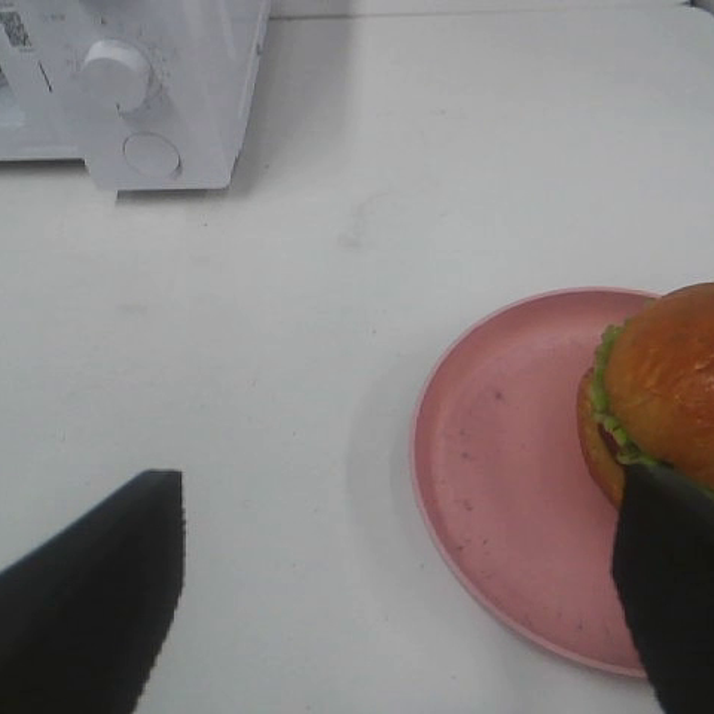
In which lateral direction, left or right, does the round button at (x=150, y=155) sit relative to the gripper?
Left, as far as I can tell.
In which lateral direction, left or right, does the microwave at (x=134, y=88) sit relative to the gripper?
Left, as far as I can tell.
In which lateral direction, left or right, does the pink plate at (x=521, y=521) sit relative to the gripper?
Right, as far as I can tell.
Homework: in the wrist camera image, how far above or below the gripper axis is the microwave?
Moving 1.9 inches up aligns it.
